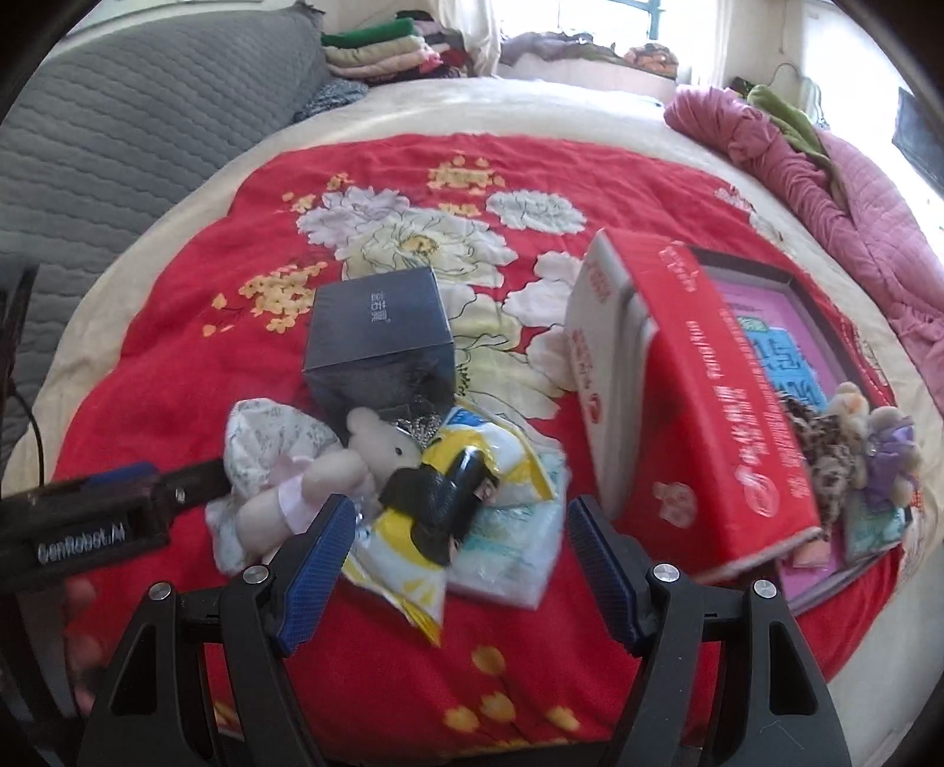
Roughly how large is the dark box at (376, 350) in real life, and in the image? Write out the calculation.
Real span: about 7.2 cm
Opposite edges: (303, 364), (451, 337)
Span in pixels = sqrt((451 - 303)^2 + (364 - 337)^2) = 150 px
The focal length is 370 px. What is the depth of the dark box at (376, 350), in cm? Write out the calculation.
Distance = focal length * real span / span in pixels = 370 * 7.2 / 150 = 17.8 cm
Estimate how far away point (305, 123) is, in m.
0.756
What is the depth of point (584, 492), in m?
0.183
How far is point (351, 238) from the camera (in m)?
0.337
